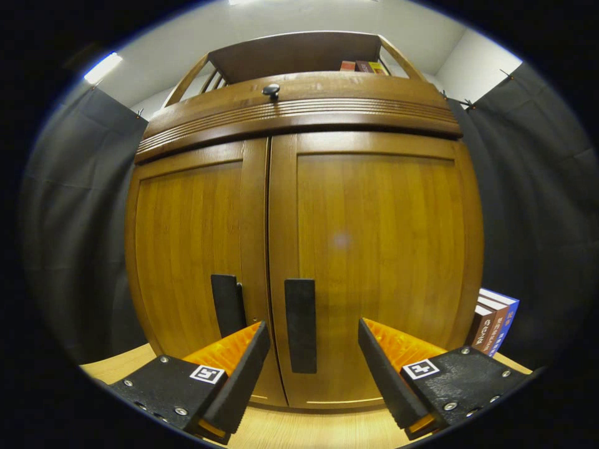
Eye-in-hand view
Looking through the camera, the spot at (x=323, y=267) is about 0.229 m away.
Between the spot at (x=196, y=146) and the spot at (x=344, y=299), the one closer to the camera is the spot at (x=344, y=299).
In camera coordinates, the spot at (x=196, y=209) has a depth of 0.263 m.
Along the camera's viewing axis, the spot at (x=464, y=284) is 0.192 m out.
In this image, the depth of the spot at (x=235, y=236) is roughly 0.249 m.
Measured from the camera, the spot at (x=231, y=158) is 0.259 m away.
